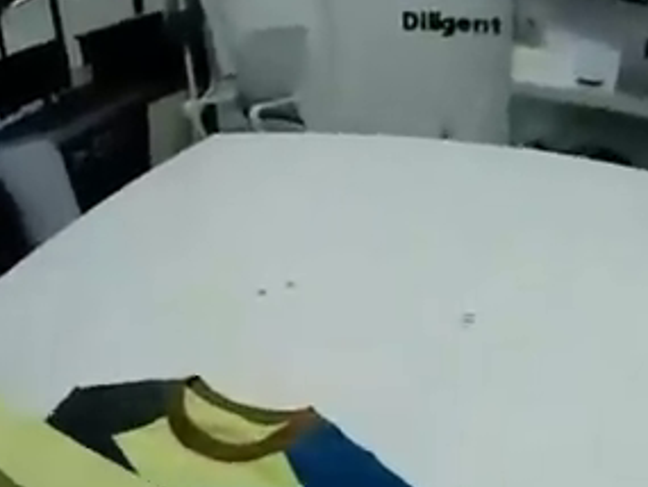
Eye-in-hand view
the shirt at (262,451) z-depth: 0.338 m
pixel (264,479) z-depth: 0.315 m
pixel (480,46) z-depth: 2.295 m
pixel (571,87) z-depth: 1.728 m
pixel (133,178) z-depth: 2.339 m
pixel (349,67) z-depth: 2.580 m
